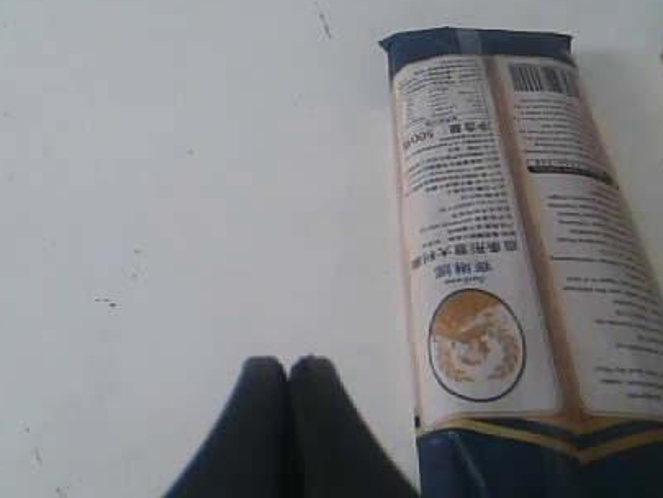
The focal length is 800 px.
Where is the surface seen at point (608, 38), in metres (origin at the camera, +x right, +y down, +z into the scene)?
(0.147, -0.113, 0.438)

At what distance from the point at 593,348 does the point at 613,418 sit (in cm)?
2.3

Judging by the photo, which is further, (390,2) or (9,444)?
(390,2)

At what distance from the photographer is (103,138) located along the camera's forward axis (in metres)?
0.411

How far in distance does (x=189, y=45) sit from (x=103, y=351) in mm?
225

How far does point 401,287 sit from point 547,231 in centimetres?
6.3

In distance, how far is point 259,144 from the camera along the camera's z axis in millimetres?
398

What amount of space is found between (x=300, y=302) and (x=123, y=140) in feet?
0.488

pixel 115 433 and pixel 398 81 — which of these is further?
pixel 398 81

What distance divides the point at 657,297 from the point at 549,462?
83 mm

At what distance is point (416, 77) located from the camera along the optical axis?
0.361 metres

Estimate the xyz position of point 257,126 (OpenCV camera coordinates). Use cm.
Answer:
(-3.8, -6.3, 40.9)

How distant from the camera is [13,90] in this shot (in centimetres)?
45.0

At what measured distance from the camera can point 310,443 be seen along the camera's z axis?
92mm

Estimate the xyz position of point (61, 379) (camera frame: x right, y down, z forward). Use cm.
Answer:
(-10.3, 4.9, 30.4)

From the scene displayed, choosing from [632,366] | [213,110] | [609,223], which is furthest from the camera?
[213,110]

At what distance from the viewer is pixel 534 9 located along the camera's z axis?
18.31 inches

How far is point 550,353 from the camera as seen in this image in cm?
25.3

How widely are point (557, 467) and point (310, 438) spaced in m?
0.158

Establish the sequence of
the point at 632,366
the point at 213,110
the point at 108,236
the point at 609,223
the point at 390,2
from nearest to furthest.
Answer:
1. the point at 632,366
2. the point at 609,223
3. the point at 108,236
4. the point at 213,110
5. the point at 390,2

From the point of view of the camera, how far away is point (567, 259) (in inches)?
10.94

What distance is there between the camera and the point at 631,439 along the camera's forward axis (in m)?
0.236

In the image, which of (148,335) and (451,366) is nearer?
(451,366)
